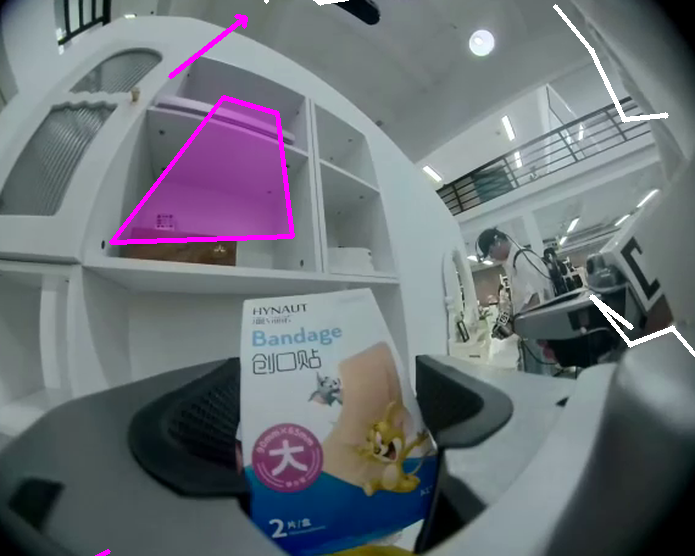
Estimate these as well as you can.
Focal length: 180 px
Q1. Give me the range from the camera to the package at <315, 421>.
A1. 0.064 m.

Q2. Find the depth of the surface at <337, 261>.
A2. 0.541 m.

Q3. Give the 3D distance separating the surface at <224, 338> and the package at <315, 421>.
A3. 0.501 m.

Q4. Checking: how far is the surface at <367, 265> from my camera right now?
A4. 0.539 m.

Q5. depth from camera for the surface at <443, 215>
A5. 1.858 m.

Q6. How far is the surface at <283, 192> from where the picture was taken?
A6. 0.510 m.

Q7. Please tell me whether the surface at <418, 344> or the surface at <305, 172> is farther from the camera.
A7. The surface at <418, 344>.

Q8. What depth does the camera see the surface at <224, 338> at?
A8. 0.431 m.

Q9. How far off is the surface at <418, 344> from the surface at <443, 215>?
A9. 1.531 m.

